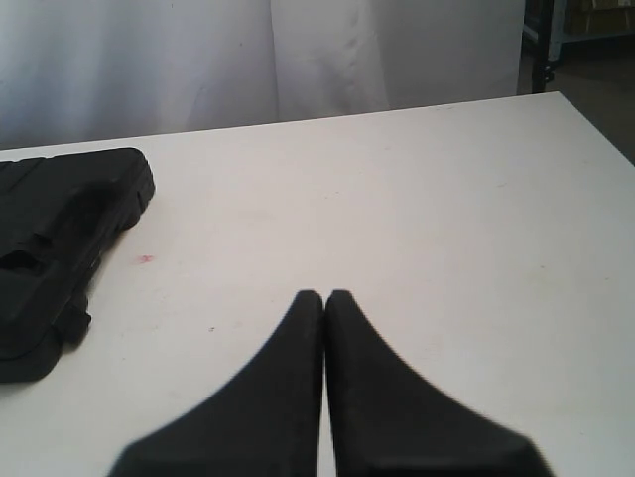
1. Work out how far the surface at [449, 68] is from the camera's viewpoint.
About 77.5 cm from the camera.
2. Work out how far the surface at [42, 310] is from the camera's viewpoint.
About 35.0 cm from the camera.
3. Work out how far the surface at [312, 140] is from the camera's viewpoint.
About 63.5 cm from the camera.
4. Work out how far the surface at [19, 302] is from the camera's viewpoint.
About 34.2 cm from the camera.
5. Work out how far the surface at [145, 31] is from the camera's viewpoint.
About 75.8 cm from the camera.
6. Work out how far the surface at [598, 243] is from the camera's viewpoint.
About 40.0 cm from the camera.
